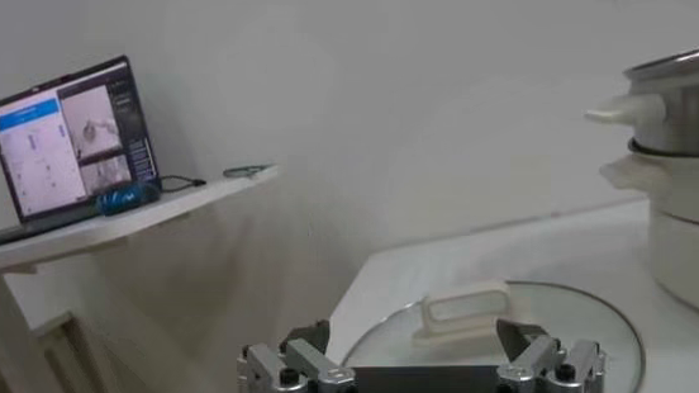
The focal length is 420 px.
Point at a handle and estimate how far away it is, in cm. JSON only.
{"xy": [632, 109], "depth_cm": 34.3}
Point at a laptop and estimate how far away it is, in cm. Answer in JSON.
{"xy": [66, 127], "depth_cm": 79.0}
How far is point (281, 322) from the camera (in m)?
0.922
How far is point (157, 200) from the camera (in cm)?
56.3
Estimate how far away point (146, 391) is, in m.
1.078
